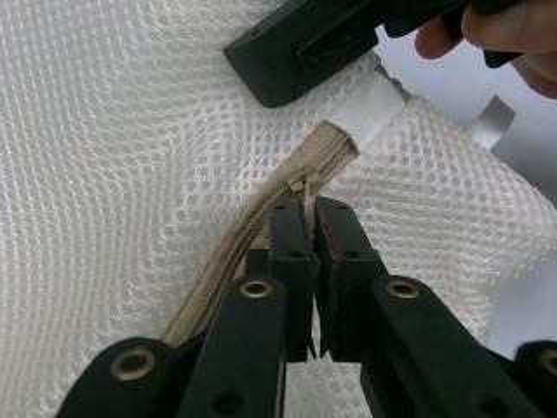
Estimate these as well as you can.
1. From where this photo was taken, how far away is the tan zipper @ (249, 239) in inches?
4.8 in
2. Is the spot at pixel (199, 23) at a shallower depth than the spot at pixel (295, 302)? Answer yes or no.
no
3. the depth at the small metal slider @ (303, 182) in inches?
5.2 in
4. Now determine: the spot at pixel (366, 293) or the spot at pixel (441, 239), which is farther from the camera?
the spot at pixel (441, 239)
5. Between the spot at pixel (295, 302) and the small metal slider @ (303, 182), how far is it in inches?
2.4 in
